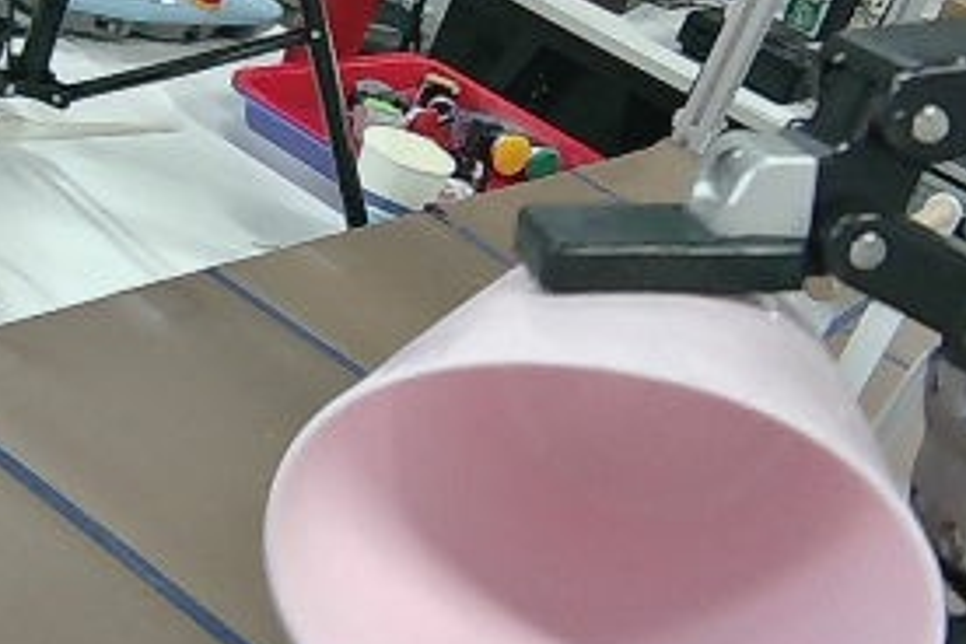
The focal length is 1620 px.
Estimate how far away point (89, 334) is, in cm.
79.2
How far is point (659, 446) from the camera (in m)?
0.252
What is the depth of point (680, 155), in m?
1.455
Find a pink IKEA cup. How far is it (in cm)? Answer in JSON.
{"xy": [593, 554], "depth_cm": 25.4}
